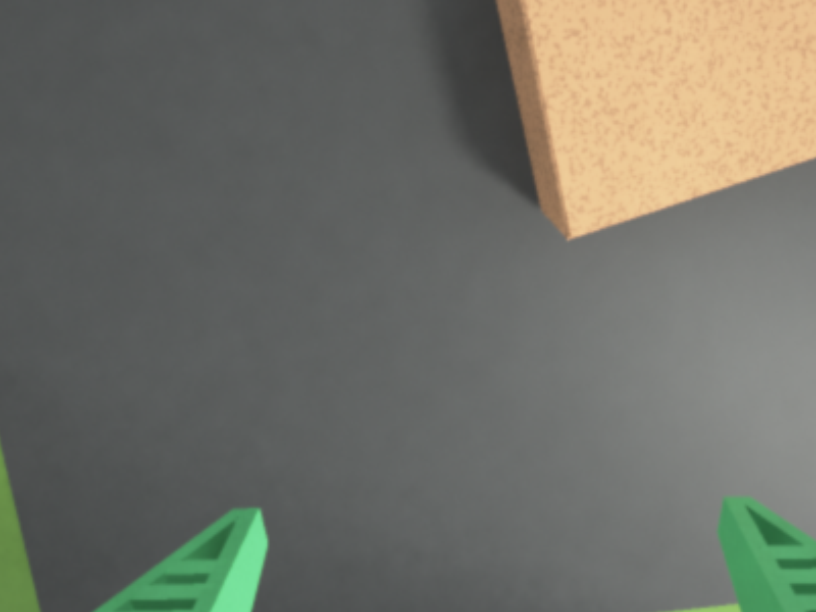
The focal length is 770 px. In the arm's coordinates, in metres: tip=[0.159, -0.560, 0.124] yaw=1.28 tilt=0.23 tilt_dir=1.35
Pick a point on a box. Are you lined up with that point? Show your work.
Box: at (733, 76)
Going straight down, the gripper lands at: (408, 292)
Gap right in the image: about 0.073 m
Gap up in the image: about 0.053 m
Image right, in the arm's axes = (cos(yaw), sin(yaw)) = (cos(1.28), sin(1.28)) = (0.287, 0.958)
Image up, in the arm's axes = (-sin(yaw), cos(yaw)) = (-0.958, 0.287)
Move = gap right * image right + gap up * image up = 0.073 * (0.287, 0.958) + 0.053 * (-0.958, 0.287) = (-0.030, 0.085) m
Goal = tip + move = (0.159, -0.560) + (-0.030, 0.085) = (0.129, -0.475) m
Length of the move = sqrt((-0.030)^2 + 0.085^2) = 0.090 m
Lined up (within 0.02 m)? 0.090 >= 0.02, so no
